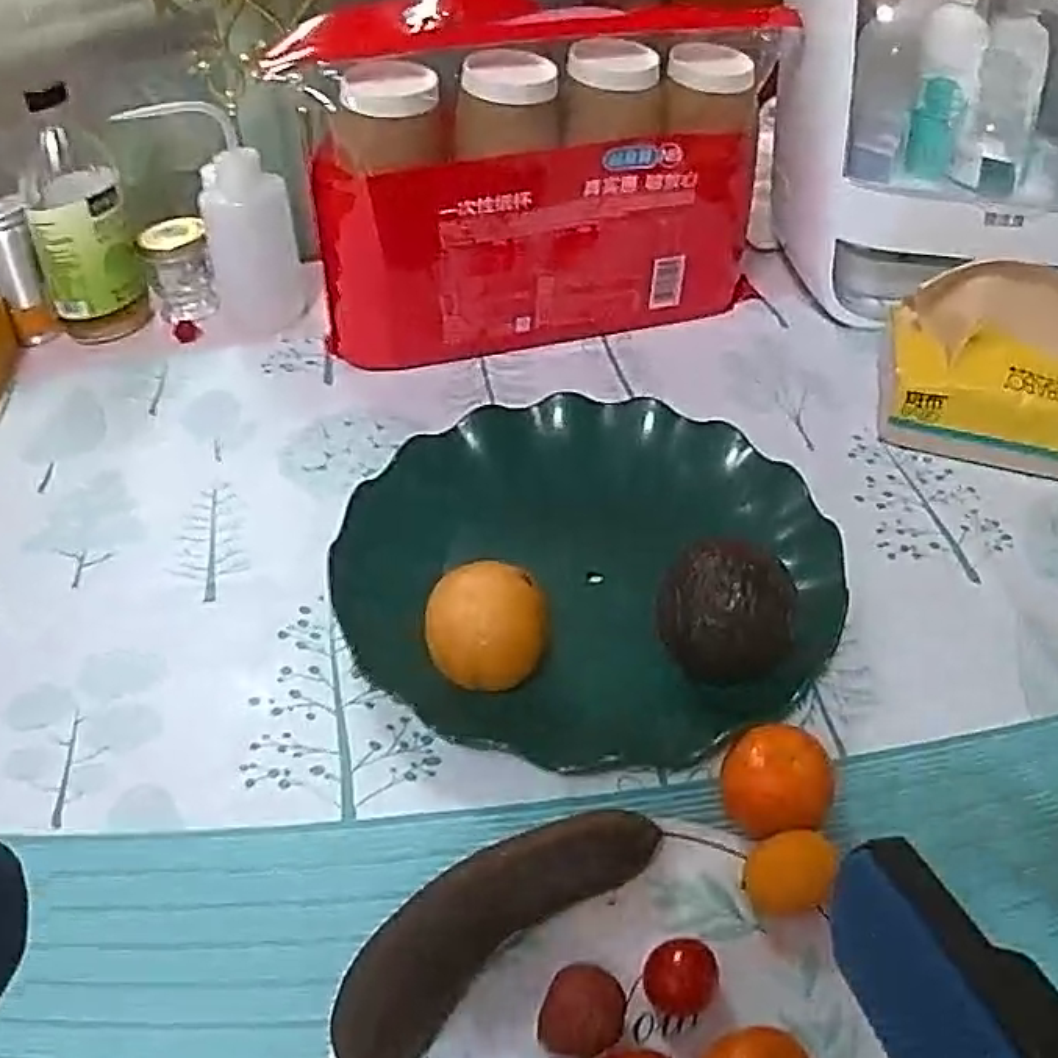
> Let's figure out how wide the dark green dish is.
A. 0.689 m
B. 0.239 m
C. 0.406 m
B. 0.239 m
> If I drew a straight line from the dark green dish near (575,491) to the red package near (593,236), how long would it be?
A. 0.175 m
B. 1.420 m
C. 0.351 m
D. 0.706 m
A. 0.175 m
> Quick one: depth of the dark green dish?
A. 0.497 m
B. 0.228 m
A. 0.497 m
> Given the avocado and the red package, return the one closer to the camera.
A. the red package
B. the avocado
B. the avocado
